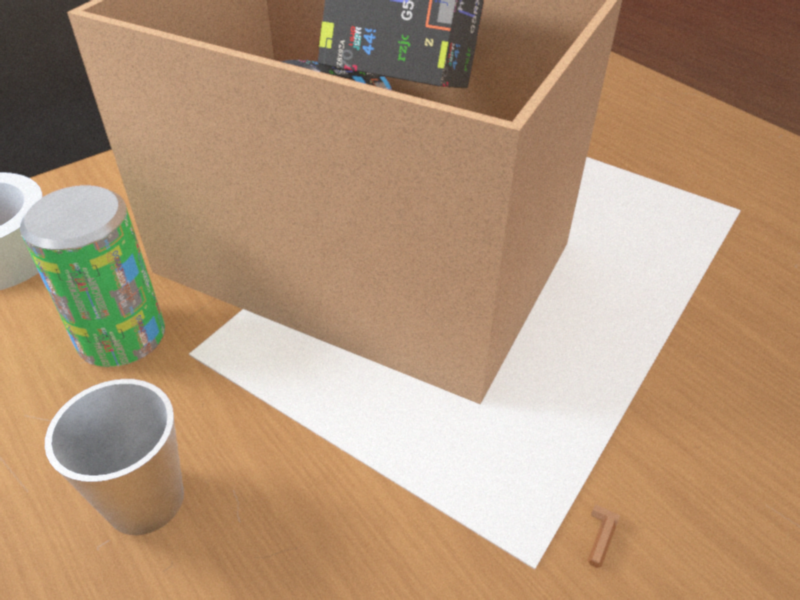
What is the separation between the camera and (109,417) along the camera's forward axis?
1.390 feet

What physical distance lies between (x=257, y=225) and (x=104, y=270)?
0.104 m

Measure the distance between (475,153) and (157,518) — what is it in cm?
28.3

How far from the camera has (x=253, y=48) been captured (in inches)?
23.99

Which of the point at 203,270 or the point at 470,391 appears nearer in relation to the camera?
the point at 470,391

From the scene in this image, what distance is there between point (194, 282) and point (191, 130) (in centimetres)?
15.4

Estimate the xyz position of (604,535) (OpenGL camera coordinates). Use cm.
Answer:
(12.3, -14.1, -42.2)

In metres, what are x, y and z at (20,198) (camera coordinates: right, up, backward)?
(-0.331, 0.088, -0.614)

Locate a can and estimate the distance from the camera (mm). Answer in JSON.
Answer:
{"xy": [95, 274], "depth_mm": 458}

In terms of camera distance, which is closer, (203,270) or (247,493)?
(247,493)

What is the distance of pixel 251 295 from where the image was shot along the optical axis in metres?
0.546

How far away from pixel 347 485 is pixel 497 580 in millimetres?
110

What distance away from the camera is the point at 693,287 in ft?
1.923

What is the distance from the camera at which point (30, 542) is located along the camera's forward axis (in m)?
0.425

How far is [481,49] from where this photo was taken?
54.0cm

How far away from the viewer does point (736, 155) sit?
2.402 ft

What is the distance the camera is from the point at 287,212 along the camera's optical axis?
464 mm

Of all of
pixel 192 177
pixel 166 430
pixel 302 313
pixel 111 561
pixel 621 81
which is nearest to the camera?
pixel 166 430
